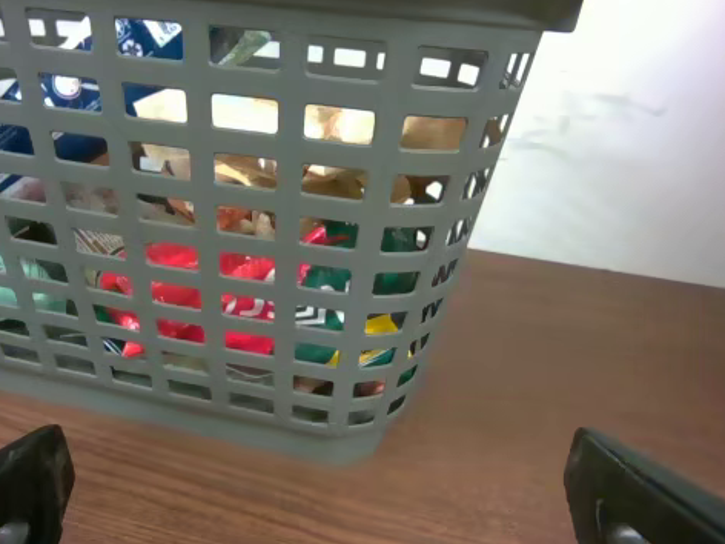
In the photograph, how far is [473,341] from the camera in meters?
0.445

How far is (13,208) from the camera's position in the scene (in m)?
0.214

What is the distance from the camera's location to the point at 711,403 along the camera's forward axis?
1.355ft

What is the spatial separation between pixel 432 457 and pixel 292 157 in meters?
0.225

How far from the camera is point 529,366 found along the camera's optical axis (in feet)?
1.388

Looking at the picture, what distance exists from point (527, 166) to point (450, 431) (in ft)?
1.145

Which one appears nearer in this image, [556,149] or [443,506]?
[443,506]

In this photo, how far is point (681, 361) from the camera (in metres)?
0.461

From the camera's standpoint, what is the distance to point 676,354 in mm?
471

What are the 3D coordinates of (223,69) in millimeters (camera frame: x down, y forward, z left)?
(-70, 168, 48)

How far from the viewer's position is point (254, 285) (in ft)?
0.729

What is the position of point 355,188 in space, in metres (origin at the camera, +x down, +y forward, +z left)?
(-0.036, 0.217, 0.003)

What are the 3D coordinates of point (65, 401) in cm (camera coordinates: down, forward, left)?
(8.6, 31.3, 19.6)

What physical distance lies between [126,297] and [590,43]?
504mm

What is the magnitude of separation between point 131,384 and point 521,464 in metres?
0.248

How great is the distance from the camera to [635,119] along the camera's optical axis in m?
0.543

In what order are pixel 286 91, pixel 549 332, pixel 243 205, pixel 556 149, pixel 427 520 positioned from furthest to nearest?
pixel 556 149, pixel 549 332, pixel 427 520, pixel 243 205, pixel 286 91

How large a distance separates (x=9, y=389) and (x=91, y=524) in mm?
127

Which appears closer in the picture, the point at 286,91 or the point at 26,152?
the point at 286,91

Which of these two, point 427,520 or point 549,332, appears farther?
point 549,332

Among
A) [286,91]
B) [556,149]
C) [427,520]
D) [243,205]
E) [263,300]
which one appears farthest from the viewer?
[556,149]

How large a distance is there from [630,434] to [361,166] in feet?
1.002

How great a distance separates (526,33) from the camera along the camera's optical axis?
0.546 feet
